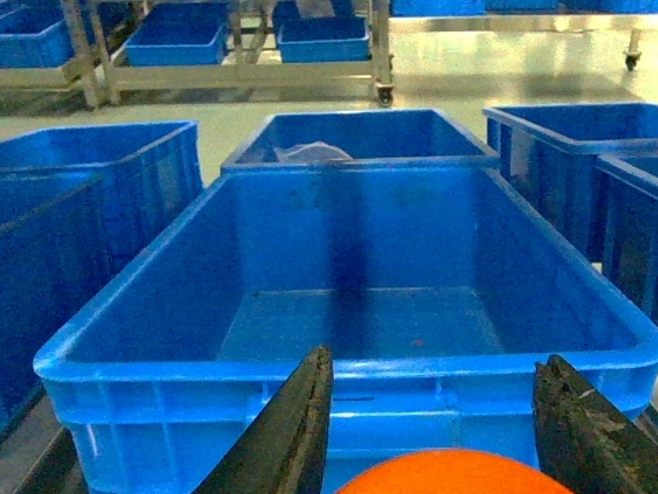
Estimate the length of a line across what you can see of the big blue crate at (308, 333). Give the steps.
Actual size ≈ 33.4 cm
Edges: (46, 389), (596, 273)
Size in the image = sqrt((596 - 46)^2 + (389 - 273)^2) = 562 px
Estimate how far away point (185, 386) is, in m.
0.273
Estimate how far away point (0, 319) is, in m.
0.488
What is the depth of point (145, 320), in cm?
39.6
